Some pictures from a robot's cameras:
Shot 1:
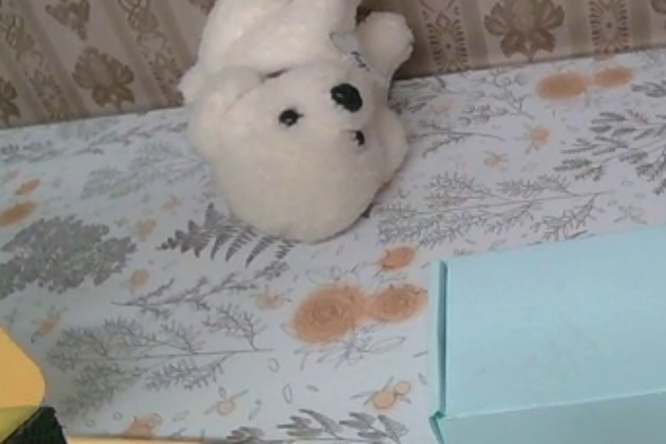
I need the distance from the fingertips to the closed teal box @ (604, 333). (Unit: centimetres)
26.5 centimetres
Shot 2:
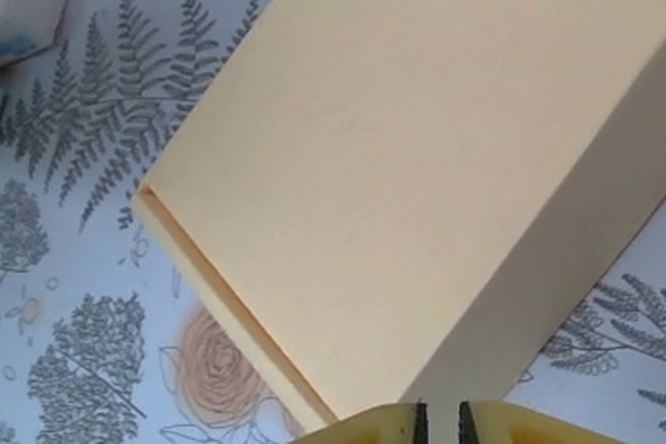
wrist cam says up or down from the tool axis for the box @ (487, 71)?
up
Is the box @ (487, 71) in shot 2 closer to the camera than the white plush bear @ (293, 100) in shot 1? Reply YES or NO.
YES
